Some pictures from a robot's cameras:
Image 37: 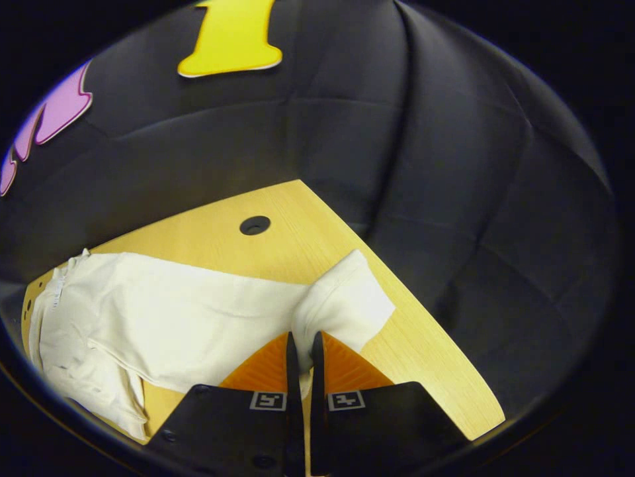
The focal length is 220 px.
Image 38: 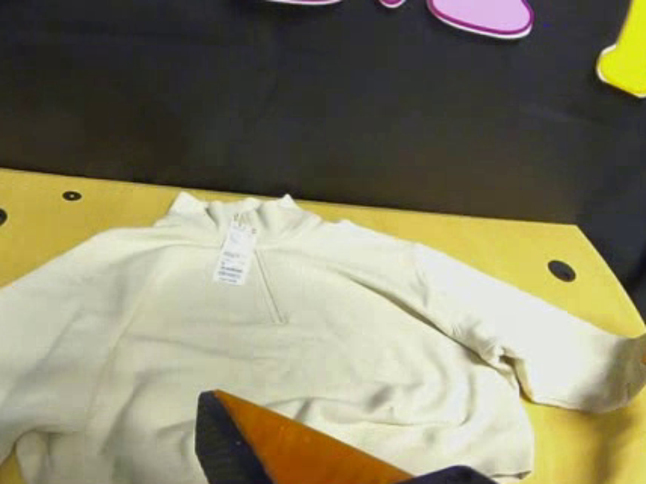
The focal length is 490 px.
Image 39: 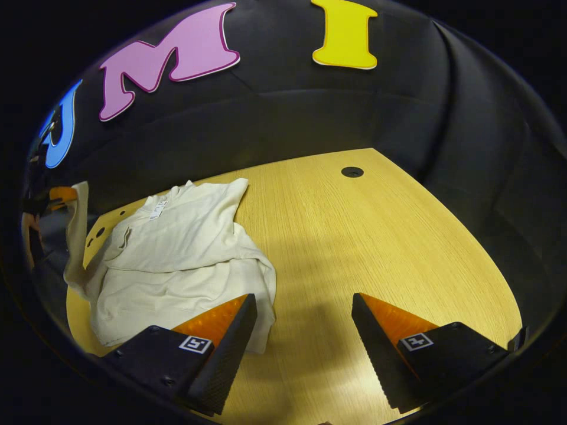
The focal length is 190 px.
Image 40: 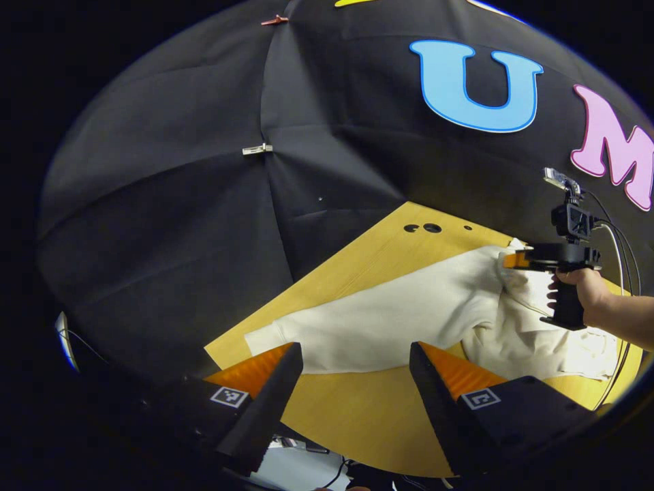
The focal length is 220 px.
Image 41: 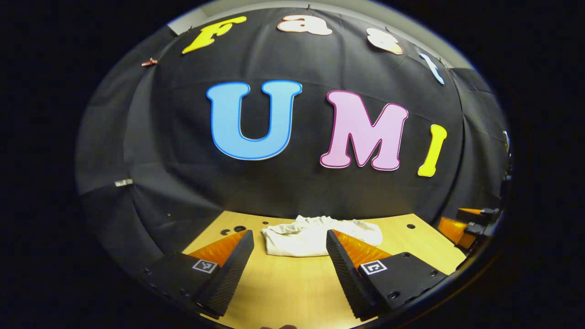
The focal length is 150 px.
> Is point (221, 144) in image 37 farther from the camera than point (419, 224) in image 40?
no
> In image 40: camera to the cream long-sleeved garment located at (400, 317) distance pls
325 mm
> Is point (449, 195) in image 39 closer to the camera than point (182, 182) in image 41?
yes
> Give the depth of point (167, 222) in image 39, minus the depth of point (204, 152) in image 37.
68 mm
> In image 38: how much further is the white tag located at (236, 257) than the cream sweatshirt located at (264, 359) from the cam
126 mm
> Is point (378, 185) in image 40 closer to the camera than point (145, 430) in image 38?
no
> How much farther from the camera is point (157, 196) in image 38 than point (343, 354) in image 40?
340 mm
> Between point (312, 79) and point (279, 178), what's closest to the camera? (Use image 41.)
point (312, 79)
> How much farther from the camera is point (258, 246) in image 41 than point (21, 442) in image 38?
162 mm
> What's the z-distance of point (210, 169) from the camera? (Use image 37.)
356 mm
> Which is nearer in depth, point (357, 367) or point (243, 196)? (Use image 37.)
point (357, 367)
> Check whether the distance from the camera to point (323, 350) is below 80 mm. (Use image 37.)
no
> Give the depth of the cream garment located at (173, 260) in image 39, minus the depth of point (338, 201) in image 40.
-472 mm
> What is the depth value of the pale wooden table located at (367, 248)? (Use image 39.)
262 mm
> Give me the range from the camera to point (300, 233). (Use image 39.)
311 mm
